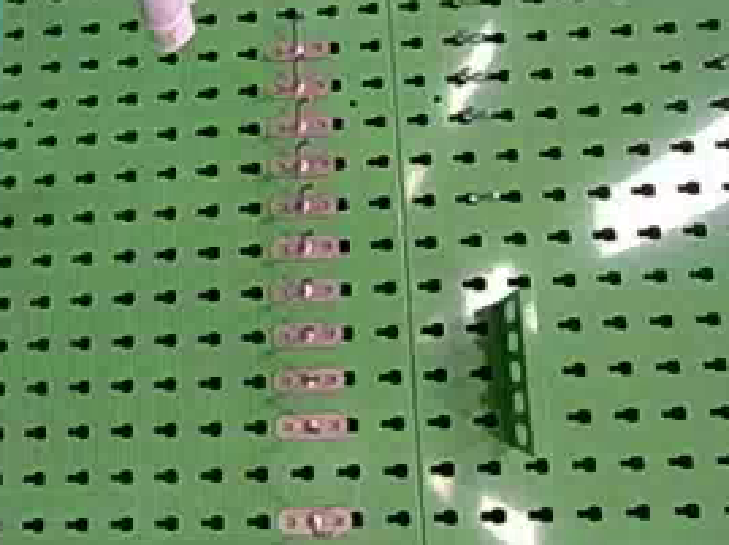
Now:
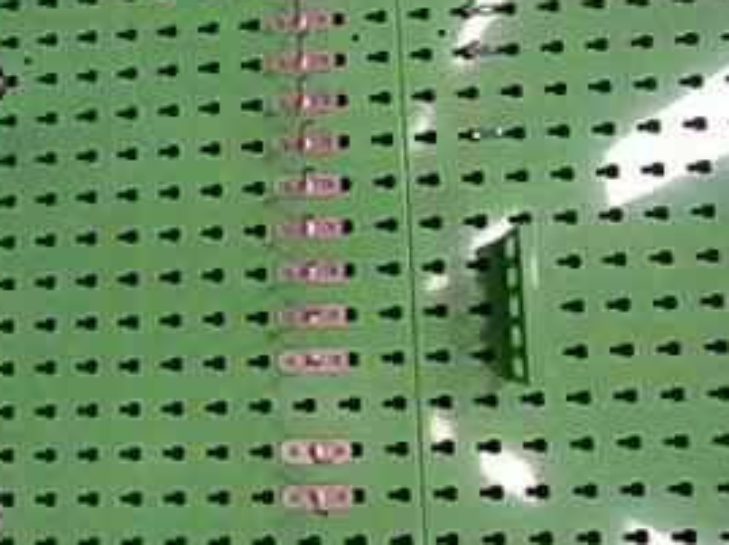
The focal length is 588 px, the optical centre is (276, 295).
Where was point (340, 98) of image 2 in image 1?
[338, 162]
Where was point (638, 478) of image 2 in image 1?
out of view
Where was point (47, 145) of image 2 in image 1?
[44, 206]
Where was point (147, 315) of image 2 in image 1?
[142, 379]
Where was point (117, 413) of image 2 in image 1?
[109, 481]
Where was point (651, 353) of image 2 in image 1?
[656, 419]
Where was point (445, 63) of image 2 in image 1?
[442, 128]
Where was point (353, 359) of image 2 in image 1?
[352, 424]
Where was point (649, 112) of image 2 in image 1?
[642, 176]
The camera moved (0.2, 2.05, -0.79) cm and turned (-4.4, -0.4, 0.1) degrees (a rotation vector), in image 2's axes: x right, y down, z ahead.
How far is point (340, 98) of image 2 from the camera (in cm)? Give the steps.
Match in image 1: (338, 162)
Lens distortion: small
Without the rotation = (338, 162) rotated by (4.4, 0.4, -0.1) degrees = (343, 113)
Parallax in y = 113 − 98 = 15 px
Pixels from centre = 113 − 295 = -182 px
Depth = (focal length × move down − pixels from centre × move ahead) / parallax = (588 × 2.05 − (-182) × (-0.79)) / 15 = (1205.4 − 143.78) / 15 = 1061.62 / 15 = 70.8 cm
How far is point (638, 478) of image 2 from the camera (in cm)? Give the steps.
Match in image 1: out of view, so can't triangulate
Estimated depth ≈ 62.4 cm
